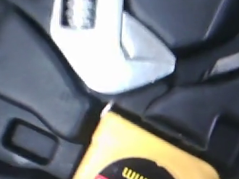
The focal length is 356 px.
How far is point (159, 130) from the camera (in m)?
0.15
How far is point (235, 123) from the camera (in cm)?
14.7
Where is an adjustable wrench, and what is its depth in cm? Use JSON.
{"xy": [98, 37], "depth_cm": 14.3}
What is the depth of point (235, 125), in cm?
14.7
